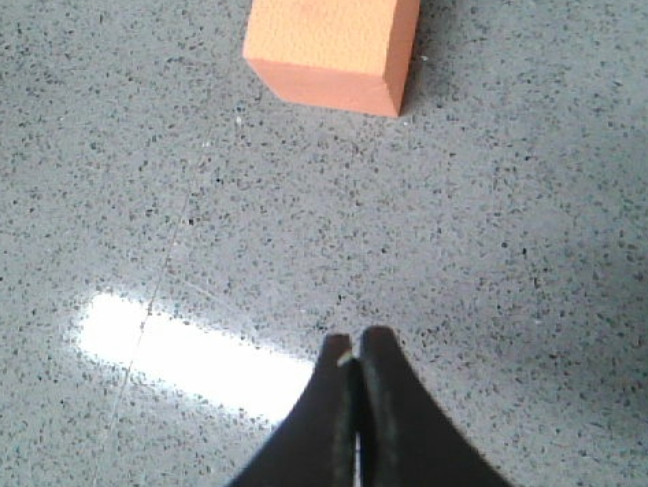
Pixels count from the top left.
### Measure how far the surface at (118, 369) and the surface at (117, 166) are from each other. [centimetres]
approx. 10.0 cm

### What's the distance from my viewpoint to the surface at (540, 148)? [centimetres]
approx. 30.6 cm

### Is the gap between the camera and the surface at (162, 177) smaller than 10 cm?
no

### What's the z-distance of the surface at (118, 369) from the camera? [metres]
approx. 0.336 m

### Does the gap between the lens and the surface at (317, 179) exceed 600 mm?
no

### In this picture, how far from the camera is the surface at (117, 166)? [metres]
approx. 0.346 m

